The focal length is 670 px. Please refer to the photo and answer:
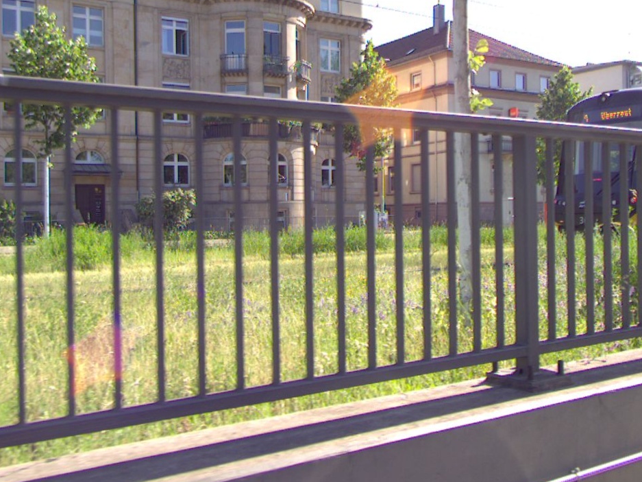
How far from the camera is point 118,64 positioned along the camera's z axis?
3626 centimetres

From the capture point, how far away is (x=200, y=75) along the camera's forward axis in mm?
38990

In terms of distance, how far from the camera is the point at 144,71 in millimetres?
37088

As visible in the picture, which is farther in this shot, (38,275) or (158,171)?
(158,171)

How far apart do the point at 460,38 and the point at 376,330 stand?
211cm

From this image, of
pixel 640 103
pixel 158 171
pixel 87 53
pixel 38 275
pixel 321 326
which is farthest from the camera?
pixel 158 171

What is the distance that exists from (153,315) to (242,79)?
1371 inches

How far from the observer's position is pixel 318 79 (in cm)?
4377

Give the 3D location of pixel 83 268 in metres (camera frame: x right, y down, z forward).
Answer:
(-4.18, 0.46, 11.59)

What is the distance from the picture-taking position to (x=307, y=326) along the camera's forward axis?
5.28 metres

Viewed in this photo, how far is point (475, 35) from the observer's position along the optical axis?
4523 mm

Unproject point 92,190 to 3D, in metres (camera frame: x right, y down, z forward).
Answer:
(-0.60, -0.13, 1.72)

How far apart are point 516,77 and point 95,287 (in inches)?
2014

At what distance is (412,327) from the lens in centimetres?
466

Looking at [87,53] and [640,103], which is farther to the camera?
[87,53]

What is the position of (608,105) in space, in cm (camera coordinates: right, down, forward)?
(562, -258, 1360)

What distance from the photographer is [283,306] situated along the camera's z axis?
5.67 m

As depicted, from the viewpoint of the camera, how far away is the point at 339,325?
5.19 metres

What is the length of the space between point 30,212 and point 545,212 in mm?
33103

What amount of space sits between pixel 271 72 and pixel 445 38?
36001 mm

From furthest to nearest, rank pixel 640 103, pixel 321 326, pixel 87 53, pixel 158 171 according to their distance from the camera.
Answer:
pixel 158 171, pixel 87 53, pixel 640 103, pixel 321 326

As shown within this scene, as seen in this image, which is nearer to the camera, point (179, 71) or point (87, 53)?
point (87, 53)

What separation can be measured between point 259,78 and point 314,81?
5426 millimetres
